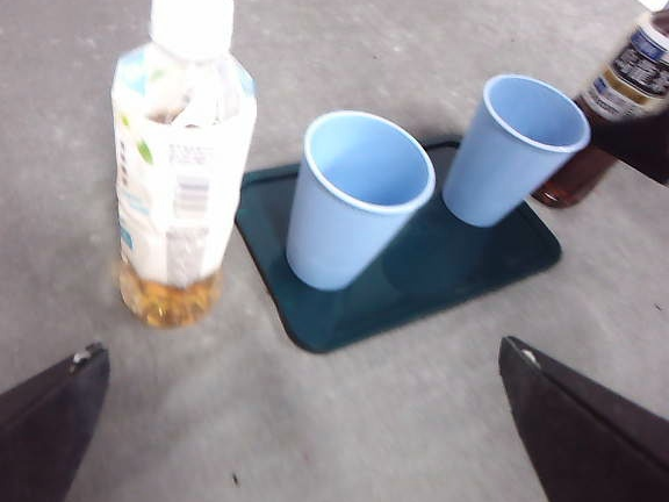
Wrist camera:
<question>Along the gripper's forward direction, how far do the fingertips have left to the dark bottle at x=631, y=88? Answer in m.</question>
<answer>0.307 m</answer>
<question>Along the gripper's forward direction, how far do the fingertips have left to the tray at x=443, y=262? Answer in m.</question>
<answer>0.290 m</answer>
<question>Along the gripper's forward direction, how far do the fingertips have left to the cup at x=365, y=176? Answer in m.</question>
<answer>0.257 m</answer>
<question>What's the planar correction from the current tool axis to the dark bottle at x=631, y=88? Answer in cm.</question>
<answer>Right by 24.5 cm and up by 3.0 cm</answer>
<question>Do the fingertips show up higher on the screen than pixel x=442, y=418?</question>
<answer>Yes</answer>
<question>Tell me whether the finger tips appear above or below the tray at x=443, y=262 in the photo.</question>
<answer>Below</answer>
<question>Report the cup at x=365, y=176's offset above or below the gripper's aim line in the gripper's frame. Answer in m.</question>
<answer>Down by 0.025 m</answer>
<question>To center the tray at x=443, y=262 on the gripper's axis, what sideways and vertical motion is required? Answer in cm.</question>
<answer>Right by 11.2 cm and down by 10.6 cm</answer>
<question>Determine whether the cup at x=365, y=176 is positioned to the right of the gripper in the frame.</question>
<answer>Yes</answer>
